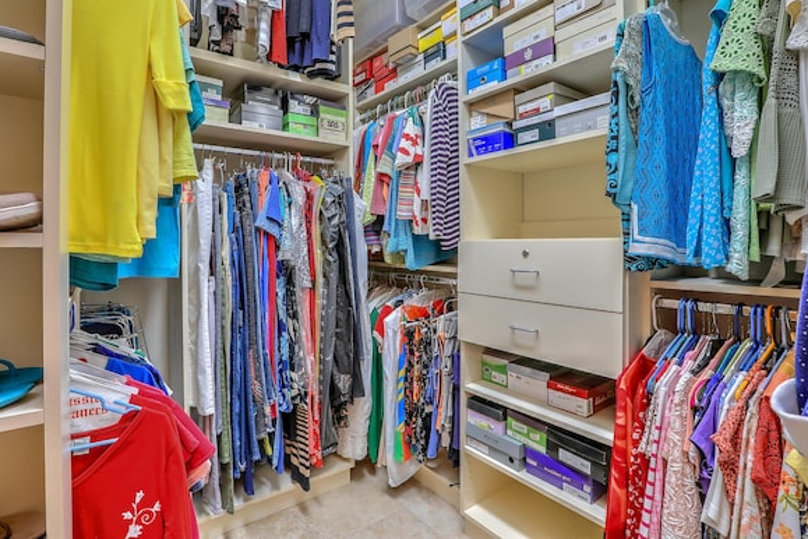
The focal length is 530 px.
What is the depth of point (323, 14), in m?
1.953
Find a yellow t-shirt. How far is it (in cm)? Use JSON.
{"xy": [119, 92], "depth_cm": 117.4}
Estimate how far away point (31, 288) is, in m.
1.089
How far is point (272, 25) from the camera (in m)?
1.944
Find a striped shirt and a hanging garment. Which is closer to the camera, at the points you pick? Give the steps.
Striped shirt: at (444, 166), depth ≈ 195.3 cm
Hanging garment: at (666, 144), depth ≈ 132.0 cm
Compare the depths: 132.0 < 195.3
Closer: hanging garment
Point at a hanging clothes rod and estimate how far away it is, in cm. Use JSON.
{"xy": [261, 154], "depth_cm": 204.2}
